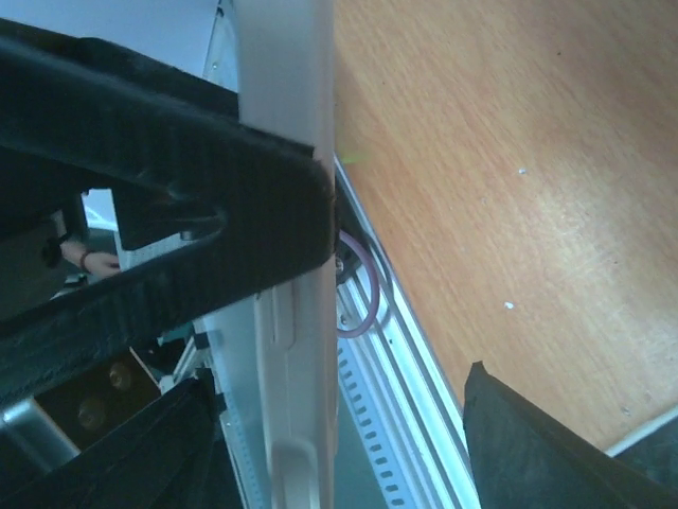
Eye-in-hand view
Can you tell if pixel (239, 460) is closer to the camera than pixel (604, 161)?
no

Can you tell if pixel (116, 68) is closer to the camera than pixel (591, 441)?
yes

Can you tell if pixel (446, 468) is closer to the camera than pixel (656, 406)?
no

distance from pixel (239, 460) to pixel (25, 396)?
About 28.5 inches.

